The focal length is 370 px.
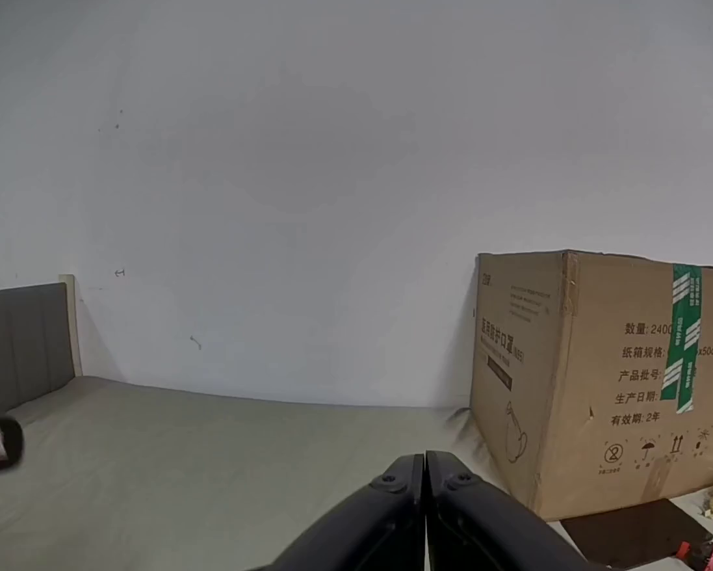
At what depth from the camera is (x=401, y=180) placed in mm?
1107

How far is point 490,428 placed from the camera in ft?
2.78

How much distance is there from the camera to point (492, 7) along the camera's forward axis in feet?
3.36

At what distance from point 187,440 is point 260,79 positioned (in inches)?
43.91

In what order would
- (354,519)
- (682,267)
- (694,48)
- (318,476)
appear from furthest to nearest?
(694,48)
(318,476)
(682,267)
(354,519)

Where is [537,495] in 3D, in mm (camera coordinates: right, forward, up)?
(306, 528, -377)

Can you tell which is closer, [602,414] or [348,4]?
[602,414]

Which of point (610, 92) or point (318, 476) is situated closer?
point (318, 476)

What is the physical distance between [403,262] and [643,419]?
0.79m

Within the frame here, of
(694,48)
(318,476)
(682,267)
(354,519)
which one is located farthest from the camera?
(694,48)

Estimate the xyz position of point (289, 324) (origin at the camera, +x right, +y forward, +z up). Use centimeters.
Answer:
(-21.5, 116.9, -12.1)

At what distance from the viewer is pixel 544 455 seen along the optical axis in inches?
20.64

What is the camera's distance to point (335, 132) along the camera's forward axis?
1.12m

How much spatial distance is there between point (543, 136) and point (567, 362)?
0.87 m

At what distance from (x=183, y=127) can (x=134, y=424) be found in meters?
0.96

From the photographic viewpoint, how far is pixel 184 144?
3.823ft

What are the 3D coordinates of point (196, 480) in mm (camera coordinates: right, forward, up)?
(-355, 674, -399)

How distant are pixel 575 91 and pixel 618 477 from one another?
47.47 inches

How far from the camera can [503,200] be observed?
1080 mm

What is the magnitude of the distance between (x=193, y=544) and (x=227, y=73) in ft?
4.37

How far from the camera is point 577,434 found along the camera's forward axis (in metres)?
0.51

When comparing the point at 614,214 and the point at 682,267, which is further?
the point at 614,214

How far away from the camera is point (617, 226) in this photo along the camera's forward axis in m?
1.04
